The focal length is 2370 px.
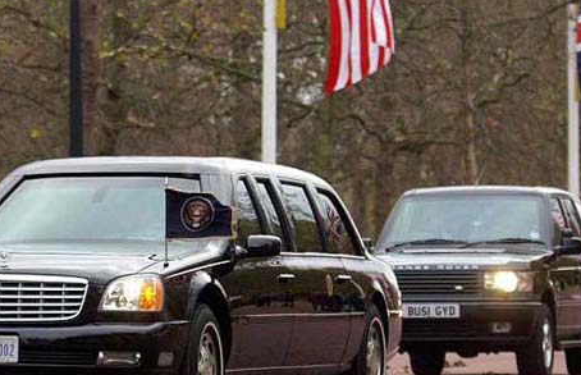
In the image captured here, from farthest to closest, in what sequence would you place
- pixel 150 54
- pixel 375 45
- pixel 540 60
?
1. pixel 540 60
2. pixel 150 54
3. pixel 375 45

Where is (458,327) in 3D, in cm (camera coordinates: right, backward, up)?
(156, -2207, -130)

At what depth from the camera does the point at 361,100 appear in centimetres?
4211

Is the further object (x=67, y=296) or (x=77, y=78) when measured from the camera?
(x=77, y=78)

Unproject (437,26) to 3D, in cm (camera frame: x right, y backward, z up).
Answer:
(238, -3864, 262)

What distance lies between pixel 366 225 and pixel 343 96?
18.0 meters

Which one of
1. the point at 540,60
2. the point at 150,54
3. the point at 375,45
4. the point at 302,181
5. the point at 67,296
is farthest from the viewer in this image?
the point at 540,60

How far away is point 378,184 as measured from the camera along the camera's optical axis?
45727 mm

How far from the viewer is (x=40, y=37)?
38210mm

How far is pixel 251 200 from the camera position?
15.3m

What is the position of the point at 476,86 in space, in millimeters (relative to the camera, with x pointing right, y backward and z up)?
(3269, -41772, 1775)

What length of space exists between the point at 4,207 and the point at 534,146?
38658 millimetres

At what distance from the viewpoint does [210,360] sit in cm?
1397

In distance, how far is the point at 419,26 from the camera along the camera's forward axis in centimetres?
3876

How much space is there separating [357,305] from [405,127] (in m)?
26.6

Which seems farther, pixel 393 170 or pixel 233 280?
pixel 393 170

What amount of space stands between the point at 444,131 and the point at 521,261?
22333mm

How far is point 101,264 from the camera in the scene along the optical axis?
1344cm

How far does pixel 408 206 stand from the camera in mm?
23524

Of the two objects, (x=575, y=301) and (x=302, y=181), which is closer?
(x=302, y=181)

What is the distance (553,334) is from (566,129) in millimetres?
31075

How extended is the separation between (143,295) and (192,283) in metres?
0.46

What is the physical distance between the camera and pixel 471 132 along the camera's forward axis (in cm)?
3992
